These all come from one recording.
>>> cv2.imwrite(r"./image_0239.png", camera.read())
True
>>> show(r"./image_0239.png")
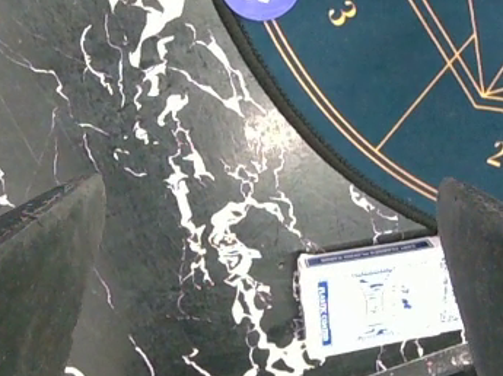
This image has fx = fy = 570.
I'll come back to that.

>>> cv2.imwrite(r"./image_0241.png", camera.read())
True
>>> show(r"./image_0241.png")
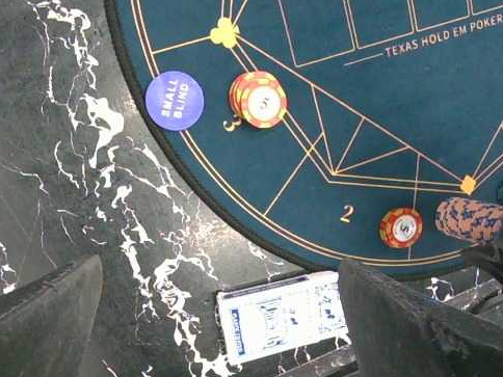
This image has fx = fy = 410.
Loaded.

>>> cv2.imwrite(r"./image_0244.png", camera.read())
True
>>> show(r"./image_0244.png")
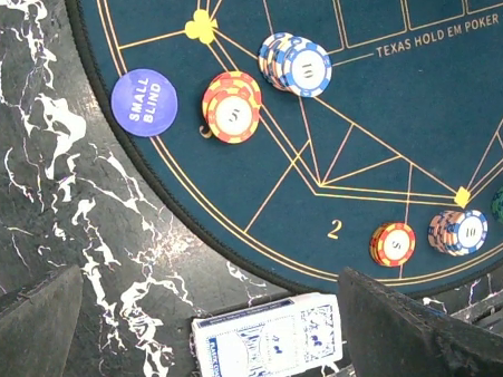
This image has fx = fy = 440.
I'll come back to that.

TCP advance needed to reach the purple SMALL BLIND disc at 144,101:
18.7 cm
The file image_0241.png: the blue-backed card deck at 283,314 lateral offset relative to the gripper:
right: 5.7 cm
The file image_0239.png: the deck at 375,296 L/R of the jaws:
right
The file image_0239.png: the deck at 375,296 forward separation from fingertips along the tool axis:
6.7 cm
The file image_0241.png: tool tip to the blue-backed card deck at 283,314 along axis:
9.3 cm
